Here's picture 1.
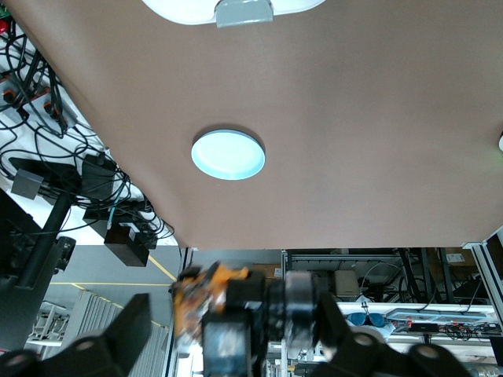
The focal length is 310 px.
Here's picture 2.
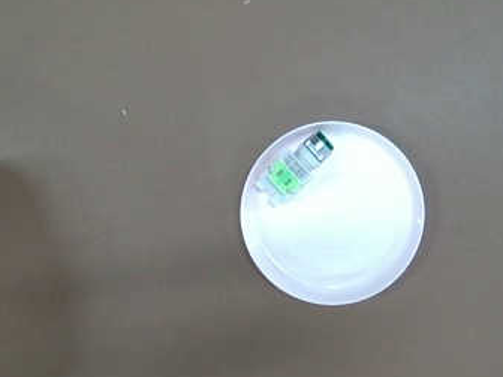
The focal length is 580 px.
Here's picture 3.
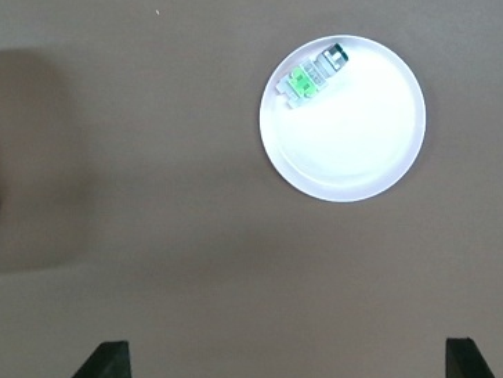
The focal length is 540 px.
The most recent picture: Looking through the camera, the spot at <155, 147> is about 25.1 inches away.
